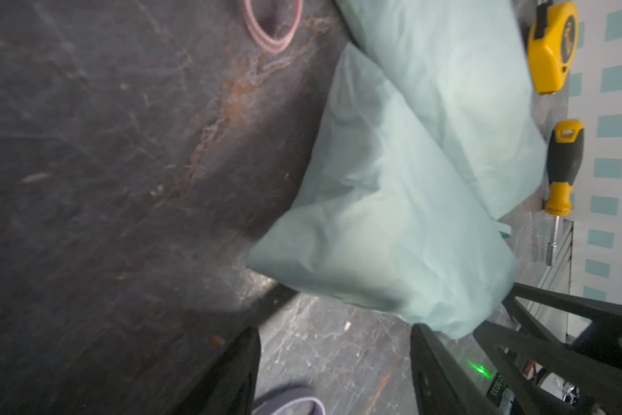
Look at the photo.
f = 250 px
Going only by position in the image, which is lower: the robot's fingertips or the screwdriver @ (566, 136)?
the robot's fingertips
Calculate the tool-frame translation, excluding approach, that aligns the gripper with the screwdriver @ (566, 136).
0.264 metres right, then 0.023 metres up
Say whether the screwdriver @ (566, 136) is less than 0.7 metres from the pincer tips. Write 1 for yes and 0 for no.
1
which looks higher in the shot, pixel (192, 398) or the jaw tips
the jaw tips
